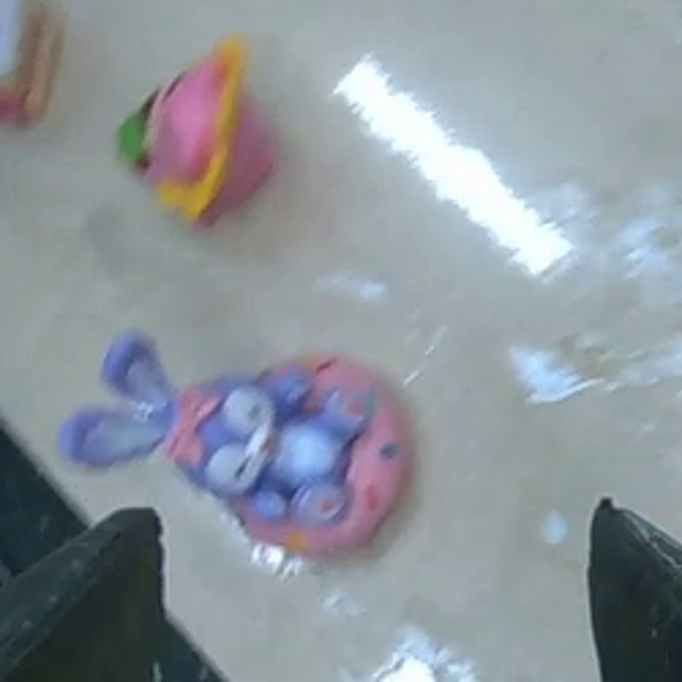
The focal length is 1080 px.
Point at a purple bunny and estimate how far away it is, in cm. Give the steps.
Position in the image: (255, 440)
Endpoints: (122, 394), (346, 463)
Size in pixels = √((346 - 122)² + (463 - 394)²) = 234 px
Physical size ≈ 6.9 cm
Distance from the camera = focal length × physical size / size in pixels = 1080 × 6.9 / 234 = 31.8 cm
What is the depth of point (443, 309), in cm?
34.6
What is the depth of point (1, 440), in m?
0.374
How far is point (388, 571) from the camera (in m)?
0.337
